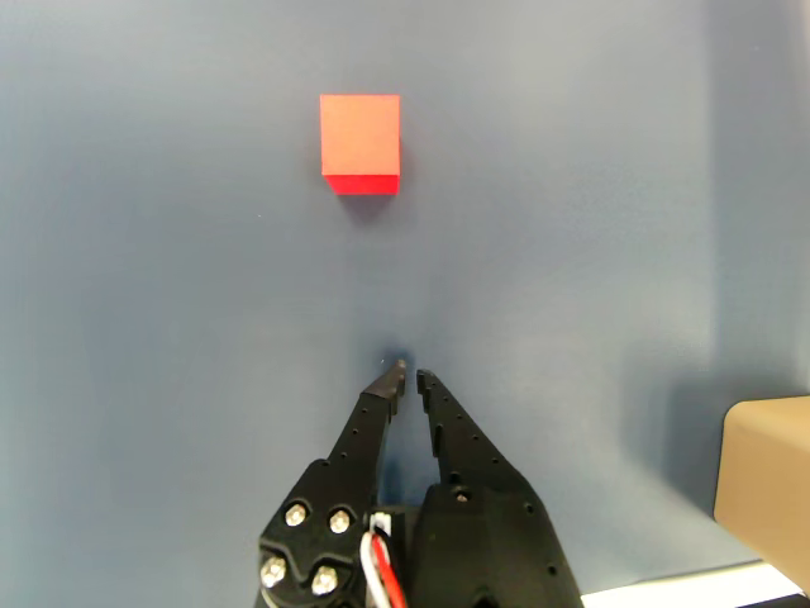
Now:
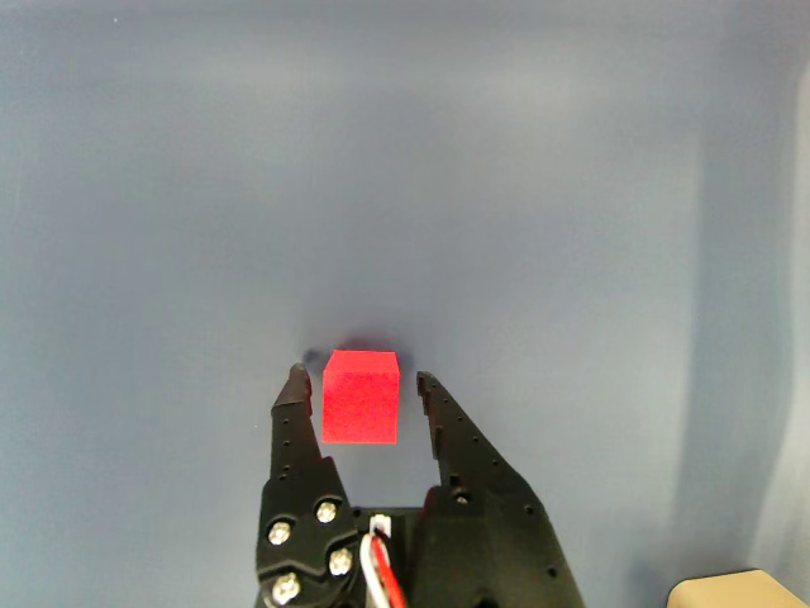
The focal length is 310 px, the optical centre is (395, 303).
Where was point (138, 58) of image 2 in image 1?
out of view
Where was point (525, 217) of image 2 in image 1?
out of view
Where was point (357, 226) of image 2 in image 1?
out of view
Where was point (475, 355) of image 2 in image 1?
[488, 133]
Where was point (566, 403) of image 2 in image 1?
[597, 186]
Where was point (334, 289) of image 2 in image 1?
[319, 59]
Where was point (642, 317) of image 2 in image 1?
[681, 80]
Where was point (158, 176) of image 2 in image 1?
out of view
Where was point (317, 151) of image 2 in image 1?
out of view
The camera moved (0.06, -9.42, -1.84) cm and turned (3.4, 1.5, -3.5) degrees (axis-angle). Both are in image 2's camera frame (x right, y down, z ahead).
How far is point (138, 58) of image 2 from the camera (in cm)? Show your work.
Same point in image 1: out of view, so can't triangulate
Depth by eye ~ 14.7 cm
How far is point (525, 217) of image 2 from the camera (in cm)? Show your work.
Same point in image 1: out of view, so can't triangulate
Depth by eye ~ 16.1 cm
